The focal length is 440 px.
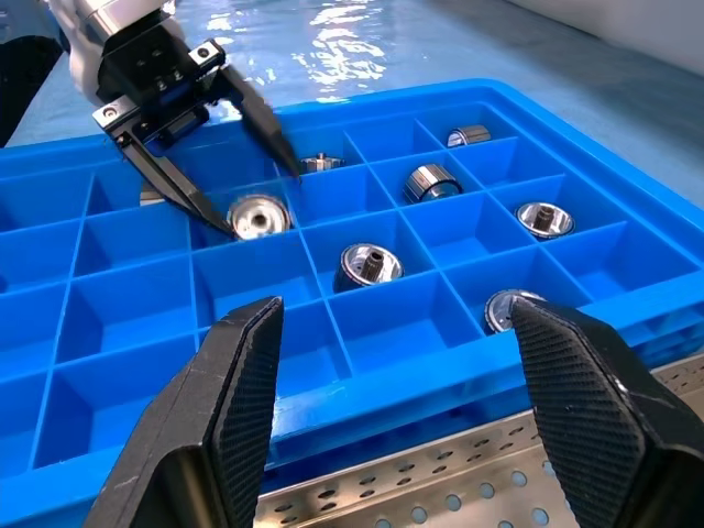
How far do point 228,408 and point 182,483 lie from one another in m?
0.011

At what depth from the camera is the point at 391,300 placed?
19.8 centimetres

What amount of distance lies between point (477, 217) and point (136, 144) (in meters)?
0.187

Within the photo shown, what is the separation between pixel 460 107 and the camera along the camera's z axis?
0.308m

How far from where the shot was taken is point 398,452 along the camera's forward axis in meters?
0.148

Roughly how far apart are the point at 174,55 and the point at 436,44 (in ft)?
1.430

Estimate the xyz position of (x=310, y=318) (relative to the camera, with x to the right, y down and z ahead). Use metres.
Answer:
(-0.015, 0.023, 0.188)

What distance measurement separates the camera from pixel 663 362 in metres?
0.183

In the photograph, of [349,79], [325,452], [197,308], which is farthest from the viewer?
[349,79]

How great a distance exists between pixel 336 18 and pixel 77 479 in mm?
689

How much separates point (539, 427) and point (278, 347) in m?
0.057

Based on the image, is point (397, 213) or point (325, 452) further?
point (397, 213)

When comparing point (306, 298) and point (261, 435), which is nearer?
point (261, 435)

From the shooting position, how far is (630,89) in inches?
17.45

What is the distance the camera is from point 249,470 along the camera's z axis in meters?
0.072

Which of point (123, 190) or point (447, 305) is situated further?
point (123, 190)

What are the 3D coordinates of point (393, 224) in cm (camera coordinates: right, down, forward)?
(2.5, -2.2, 23.3)

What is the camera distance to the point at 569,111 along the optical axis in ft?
1.343

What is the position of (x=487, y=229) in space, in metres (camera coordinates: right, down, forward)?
(0.080, -0.020, 0.245)

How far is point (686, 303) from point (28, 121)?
0.532m

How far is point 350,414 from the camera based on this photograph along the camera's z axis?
0.429ft

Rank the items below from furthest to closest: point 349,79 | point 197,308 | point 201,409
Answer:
point 349,79, point 197,308, point 201,409

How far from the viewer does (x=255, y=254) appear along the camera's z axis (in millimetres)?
216
